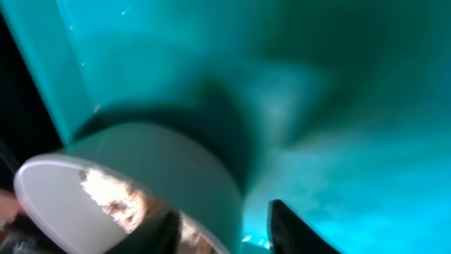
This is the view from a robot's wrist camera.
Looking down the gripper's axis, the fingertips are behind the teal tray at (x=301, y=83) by 1.7 cm.
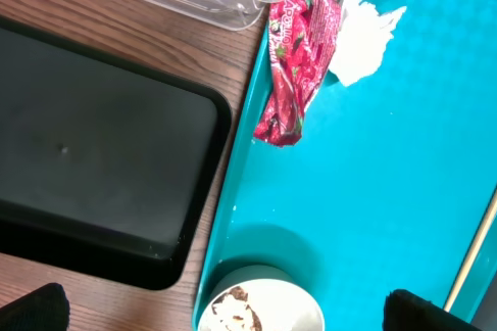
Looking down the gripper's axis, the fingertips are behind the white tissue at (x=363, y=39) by 20.9 cm.
